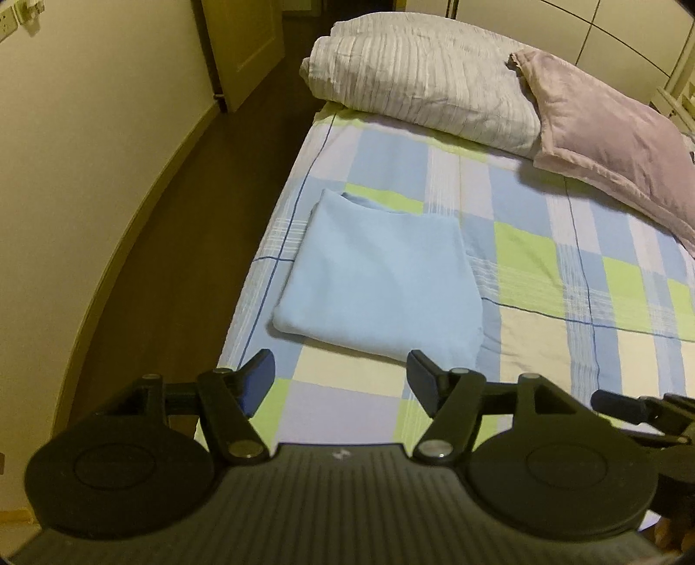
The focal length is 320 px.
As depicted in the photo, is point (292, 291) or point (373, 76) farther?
point (373, 76)

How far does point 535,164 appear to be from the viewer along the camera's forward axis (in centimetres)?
57.7

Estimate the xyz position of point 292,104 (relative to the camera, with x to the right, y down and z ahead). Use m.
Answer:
(-0.292, -0.974, 1.547)

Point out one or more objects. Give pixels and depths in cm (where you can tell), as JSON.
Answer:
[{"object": "dark floor", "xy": [208, 209], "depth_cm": 123.6}, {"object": "puffy striped grey-white blanket", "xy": [417, 78], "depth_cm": 56.0}, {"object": "bed sheet", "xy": [542, 269], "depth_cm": 51.2}, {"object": "fuzzy pink pillow", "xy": [608, 134]}, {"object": "soft light-blue cloth", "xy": [377, 277], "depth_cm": 46.6}]

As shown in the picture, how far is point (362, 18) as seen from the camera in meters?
0.80

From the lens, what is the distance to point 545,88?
56.6 centimetres

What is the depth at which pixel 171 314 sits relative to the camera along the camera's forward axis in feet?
3.43

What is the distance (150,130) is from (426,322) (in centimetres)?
131.4

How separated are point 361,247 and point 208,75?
1442 millimetres

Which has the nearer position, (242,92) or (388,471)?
(388,471)

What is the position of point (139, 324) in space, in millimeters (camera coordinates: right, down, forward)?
(-784, 162, 1024)

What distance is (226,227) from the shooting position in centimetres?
120.0

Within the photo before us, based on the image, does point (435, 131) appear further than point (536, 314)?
Yes

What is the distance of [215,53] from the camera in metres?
1.16

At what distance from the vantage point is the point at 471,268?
48.5 centimetres

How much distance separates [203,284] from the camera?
1.10 metres

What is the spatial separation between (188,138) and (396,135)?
117.3 cm

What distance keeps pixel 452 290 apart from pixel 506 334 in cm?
11.4
